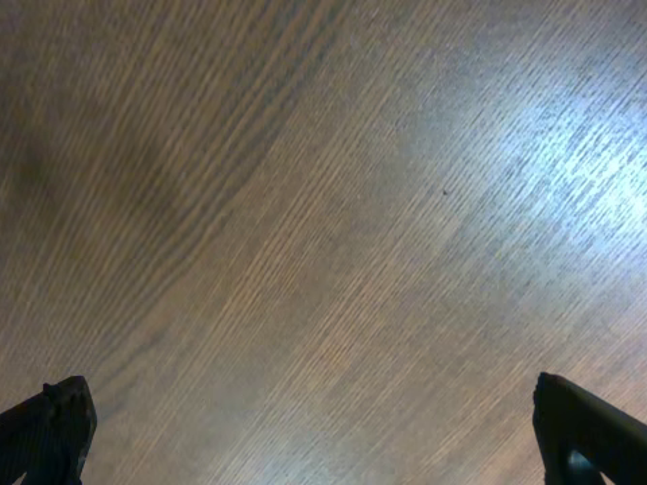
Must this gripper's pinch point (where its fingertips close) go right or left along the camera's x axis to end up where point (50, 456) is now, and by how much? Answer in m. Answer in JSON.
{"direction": "left", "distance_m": 0.049}

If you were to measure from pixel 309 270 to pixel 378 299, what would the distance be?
4.1 cm

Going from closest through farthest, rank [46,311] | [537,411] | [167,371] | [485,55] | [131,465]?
[537,411]
[485,55]
[46,311]
[167,371]
[131,465]

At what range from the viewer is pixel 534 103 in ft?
0.68

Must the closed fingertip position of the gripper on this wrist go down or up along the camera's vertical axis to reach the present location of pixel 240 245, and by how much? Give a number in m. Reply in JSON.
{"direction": "up", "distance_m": 0.033}

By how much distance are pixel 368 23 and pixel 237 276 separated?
132 mm

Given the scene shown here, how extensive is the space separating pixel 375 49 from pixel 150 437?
0.796ft

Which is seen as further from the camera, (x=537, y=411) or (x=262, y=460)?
(x=262, y=460)

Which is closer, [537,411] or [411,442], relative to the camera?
[537,411]

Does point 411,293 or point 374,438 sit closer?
point 411,293

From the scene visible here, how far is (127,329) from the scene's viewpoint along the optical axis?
0.23 meters

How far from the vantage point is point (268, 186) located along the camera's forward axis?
0.677 feet

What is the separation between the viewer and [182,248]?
21.3cm

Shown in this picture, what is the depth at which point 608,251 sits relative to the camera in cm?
23.9

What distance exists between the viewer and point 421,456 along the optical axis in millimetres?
279

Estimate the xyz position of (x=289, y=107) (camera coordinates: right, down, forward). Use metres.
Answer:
(-0.015, -0.060, 0.194)

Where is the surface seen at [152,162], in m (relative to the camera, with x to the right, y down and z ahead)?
(-0.078, -0.037, 0.196)

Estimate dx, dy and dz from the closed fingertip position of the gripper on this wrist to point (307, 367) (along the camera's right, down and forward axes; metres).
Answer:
(-0.004, 0.035, 0.151)

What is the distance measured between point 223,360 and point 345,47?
170 mm

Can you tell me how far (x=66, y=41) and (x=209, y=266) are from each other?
11.6 cm

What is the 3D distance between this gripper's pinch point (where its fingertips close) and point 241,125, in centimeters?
13.6

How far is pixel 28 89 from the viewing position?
0.18m

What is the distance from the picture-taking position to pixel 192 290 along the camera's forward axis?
0.22 metres

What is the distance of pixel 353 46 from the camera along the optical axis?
0.618ft

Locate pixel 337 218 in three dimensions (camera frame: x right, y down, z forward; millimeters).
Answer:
(7, -12, 216)

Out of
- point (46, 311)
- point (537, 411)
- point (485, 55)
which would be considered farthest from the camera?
point (46, 311)

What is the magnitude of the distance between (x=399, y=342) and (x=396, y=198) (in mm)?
84
